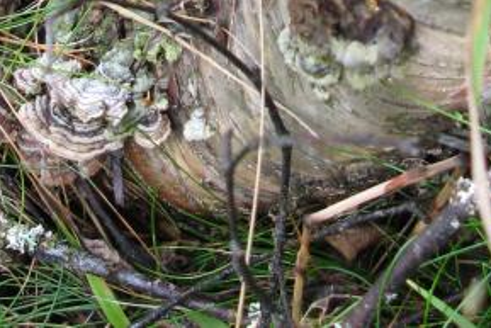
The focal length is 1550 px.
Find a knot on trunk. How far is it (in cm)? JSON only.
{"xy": [342, 17], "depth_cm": 57.3}
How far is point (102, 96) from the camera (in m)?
0.684
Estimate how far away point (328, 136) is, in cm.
62.4
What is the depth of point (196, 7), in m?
0.679
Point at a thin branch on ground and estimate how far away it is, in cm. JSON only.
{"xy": [43, 247], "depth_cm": 72.6}
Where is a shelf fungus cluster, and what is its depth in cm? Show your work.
Pixel: (94, 101)
Edges: (22, 145), (179, 48)
Size in the image = √((179 - 22)² + (145 - 48)²) = 185 px
Actual size ≈ 8.2 cm
Depth = focal length · actual size / size in the image = 1550 · 8.2 / 185 = 68.7 cm
